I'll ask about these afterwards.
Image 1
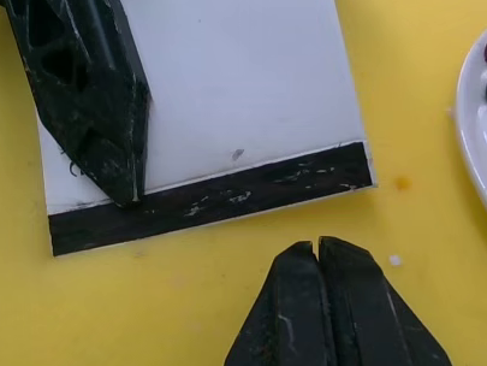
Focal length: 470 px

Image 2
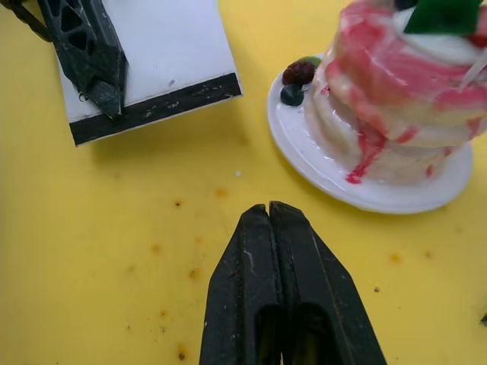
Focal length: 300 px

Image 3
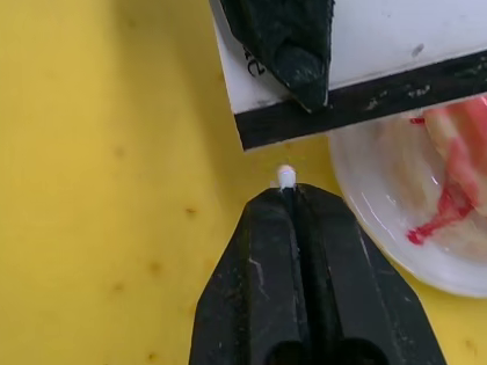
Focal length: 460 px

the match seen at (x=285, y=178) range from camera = 0.105 metres.
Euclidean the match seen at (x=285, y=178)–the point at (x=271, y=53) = 0.037 metres.
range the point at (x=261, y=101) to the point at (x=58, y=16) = 0.110 metres.
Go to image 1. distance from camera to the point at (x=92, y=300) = 0.114 metres.
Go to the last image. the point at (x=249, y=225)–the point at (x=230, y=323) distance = 0.019 metres.
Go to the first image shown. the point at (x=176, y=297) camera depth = 0.113 metres.
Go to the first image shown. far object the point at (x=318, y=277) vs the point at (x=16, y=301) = The point at (x=16, y=301).
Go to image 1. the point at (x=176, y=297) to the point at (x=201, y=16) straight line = 0.071 metres.
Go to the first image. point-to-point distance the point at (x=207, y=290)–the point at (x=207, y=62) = 0.057 metres.
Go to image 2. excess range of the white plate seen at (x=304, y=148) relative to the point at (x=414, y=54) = 0.046 metres.
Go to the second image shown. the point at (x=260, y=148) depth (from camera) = 0.181 metres.
